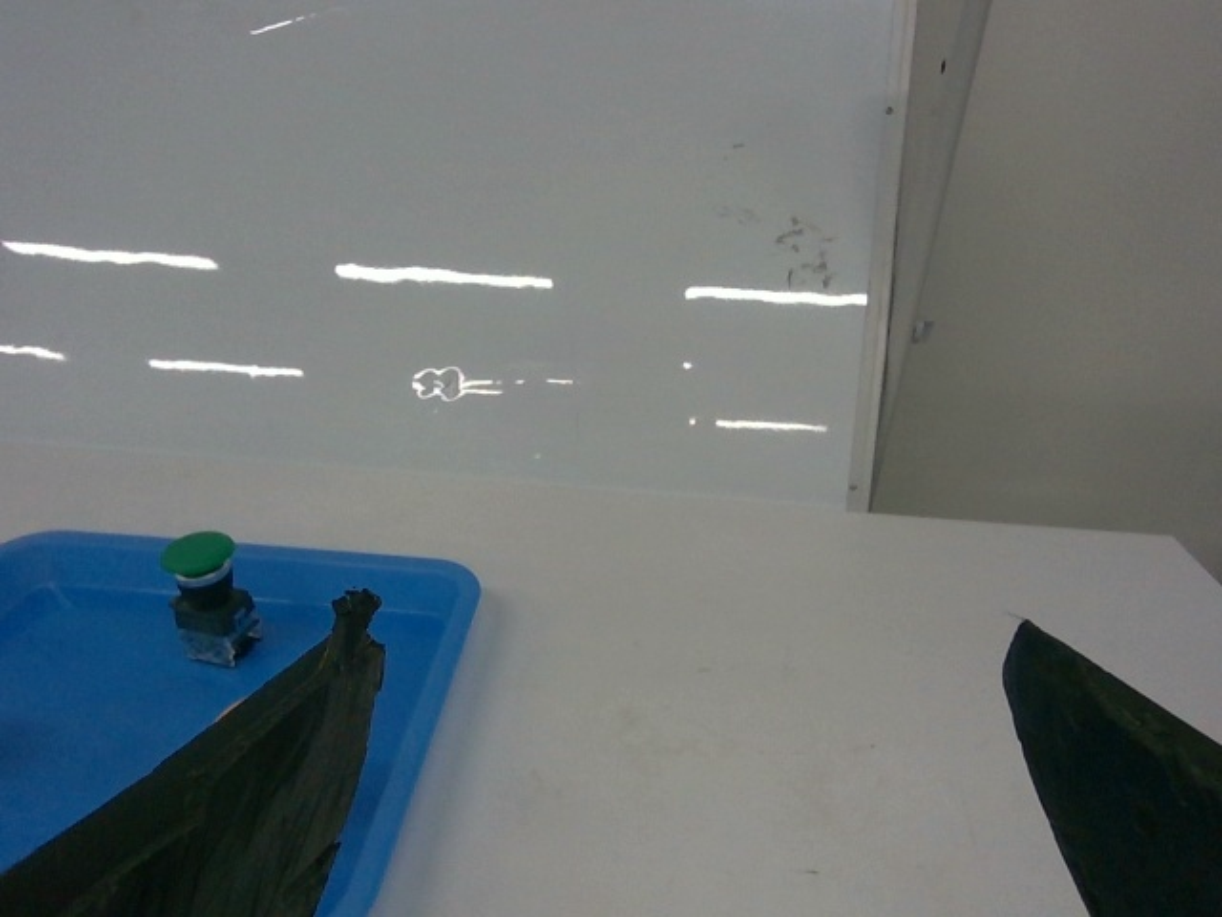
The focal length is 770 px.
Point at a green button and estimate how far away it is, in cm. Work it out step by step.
Pixel: (193, 554)
Opposite edges: (161, 554), (231, 554)
Size in pixels = 231 - 161 = 70 px
Actual size ≈ 3.8 cm
Distance = focal length × actual size / size in pixels = 770 × 3.8 / 70 = 41.8 cm
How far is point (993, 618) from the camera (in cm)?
53.0
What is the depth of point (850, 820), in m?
0.387
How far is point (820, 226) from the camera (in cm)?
62.9
